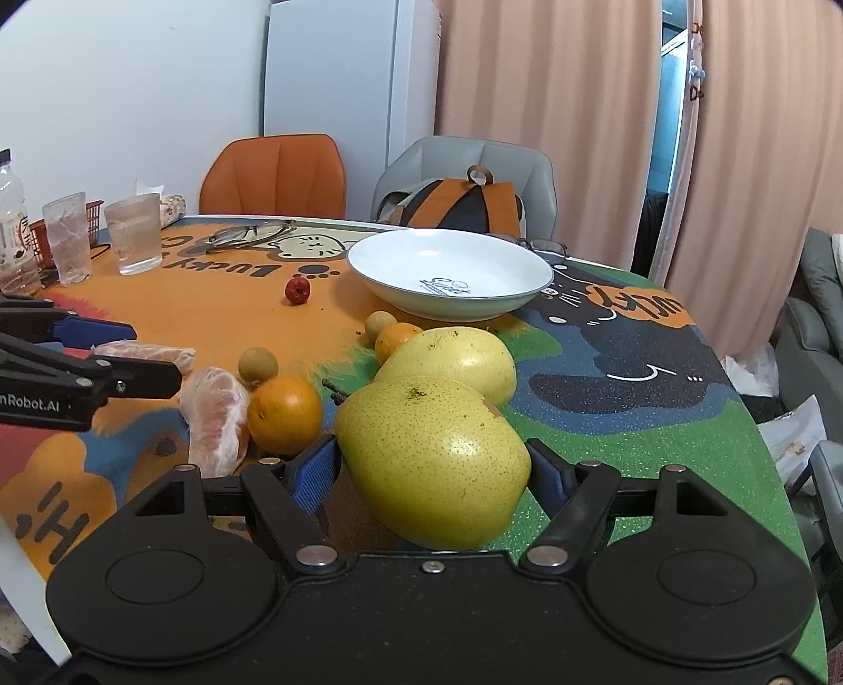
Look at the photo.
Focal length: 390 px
In this image, is the yellow pear at (x=440, y=467) narrower than 4 in?
=> Yes.
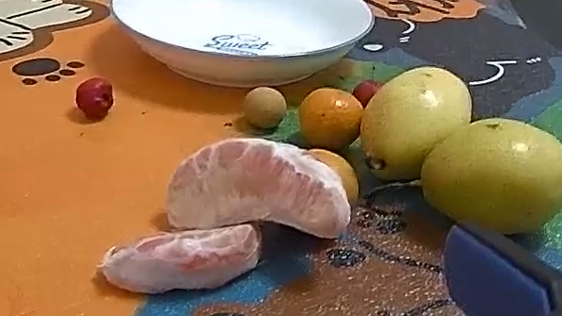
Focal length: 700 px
In this image, is the small peeled pomelo segment at (x=237, y=180) narrower than 0.71 in?
=> No.
